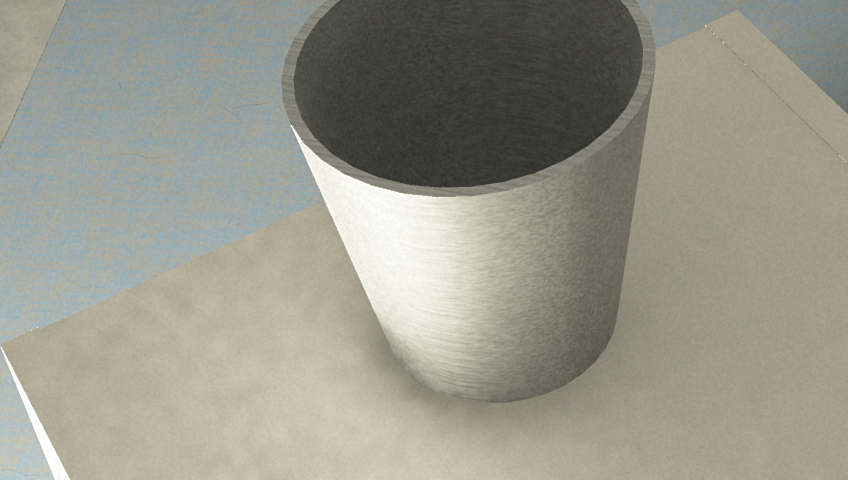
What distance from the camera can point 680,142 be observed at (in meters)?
0.595

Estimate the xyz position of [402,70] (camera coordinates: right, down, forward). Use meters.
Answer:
(-0.006, -0.044, 0.537)

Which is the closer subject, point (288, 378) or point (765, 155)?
point (288, 378)

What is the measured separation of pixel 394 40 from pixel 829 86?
738mm

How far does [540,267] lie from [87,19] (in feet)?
2.984

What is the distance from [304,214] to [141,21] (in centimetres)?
77.7

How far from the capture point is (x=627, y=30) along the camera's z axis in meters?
0.502

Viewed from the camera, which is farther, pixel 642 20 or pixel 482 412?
pixel 482 412

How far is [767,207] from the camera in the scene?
573mm

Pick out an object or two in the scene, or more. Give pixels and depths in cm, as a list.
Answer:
- cup (472, 119): 55.2 cm

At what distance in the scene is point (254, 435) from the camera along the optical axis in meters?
0.539

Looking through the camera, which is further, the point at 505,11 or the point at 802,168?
the point at 802,168

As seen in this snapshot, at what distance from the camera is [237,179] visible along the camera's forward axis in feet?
4.035

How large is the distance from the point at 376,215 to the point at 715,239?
128 millimetres

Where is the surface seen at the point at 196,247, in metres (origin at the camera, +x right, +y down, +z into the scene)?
(-0.132, 0.004, 1.195)

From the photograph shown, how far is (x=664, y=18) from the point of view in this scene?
4.214 ft

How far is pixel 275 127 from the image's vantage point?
4.126 ft

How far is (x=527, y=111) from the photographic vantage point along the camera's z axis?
54.8cm
